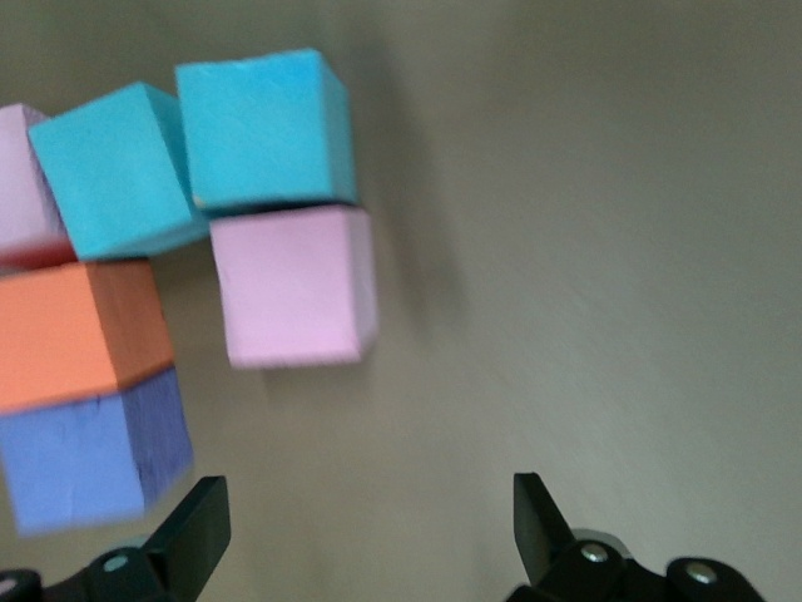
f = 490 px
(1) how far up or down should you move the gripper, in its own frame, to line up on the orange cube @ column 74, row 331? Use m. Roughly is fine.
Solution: Move the gripper 0.04m up.
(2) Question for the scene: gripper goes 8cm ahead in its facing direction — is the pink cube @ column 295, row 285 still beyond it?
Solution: No
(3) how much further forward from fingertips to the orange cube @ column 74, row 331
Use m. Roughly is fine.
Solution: Roughly 0.06m ahead of the tips.
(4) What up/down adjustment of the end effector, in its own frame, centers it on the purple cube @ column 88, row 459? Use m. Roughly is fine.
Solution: Go 0.02m down.
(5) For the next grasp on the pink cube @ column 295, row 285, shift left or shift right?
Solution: That's left.
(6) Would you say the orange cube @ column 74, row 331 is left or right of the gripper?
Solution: Confirmed: left.
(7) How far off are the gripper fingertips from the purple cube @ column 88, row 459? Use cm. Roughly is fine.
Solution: 16cm from the fingertips.
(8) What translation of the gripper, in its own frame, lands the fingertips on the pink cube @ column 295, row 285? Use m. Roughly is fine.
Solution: Move the gripper 0.04m left, 0.06m up and 0.05m forward.
